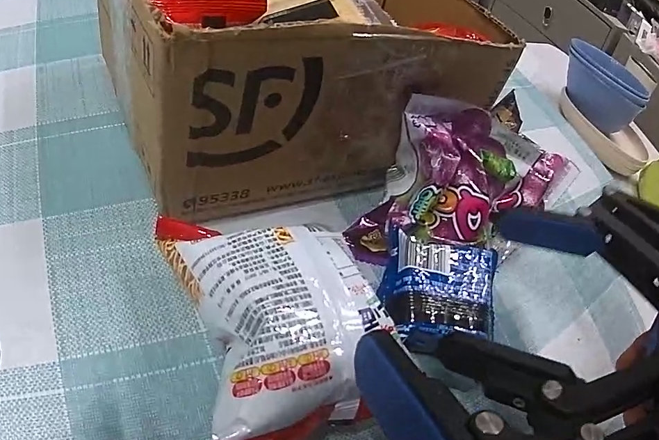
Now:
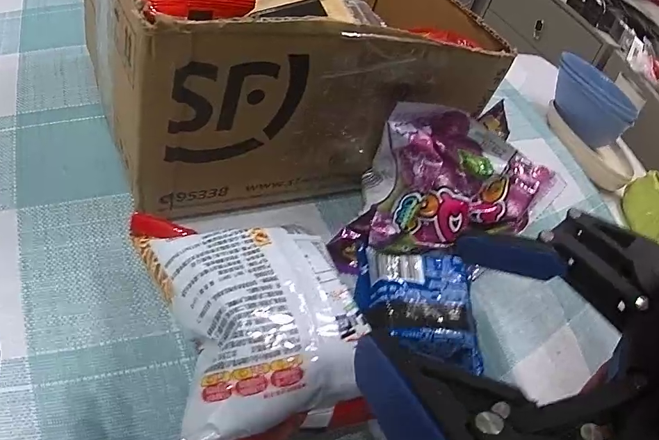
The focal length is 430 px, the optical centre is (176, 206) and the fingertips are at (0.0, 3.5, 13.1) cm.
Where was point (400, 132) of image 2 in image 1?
[417, 124]
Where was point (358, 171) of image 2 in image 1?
[375, 168]
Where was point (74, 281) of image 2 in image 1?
[102, 286]
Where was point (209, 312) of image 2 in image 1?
[237, 310]
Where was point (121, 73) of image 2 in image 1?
[141, 82]
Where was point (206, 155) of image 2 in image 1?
[227, 159]
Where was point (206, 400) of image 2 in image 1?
[236, 396]
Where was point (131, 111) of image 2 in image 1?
[152, 119]
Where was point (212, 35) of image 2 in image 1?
[228, 42]
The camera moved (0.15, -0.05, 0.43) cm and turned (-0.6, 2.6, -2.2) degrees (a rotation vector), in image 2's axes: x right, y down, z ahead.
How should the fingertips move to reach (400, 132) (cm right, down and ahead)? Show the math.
Match in image 1: (417, 124)
Lens distortion: too large to triangulate
Depth by eye: about 18.4 cm
Right of the camera: about 10.8 cm
Down from the camera: about -3.6 cm
Offset = (right, down, depth) - fingertips = (10.8, -3.6, 18.4) - (0.0, 3.5, 13.1) = (10.8, -7.1, 5.3) cm
Between the fingers? no
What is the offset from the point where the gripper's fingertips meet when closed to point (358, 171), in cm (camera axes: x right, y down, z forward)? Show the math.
Match in image 1: (375, 168)
Lens distortion: too large to triangulate
Depth by eye: about 21.7 cm
Right of the camera: about 9.8 cm
Down from the camera: about -1.9 cm
Offset = (right, down, depth) - fingertips = (9.8, -1.9, 21.7) - (0.0, 3.5, 13.1) = (9.8, -5.4, 8.6) cm
Between the fingers? no
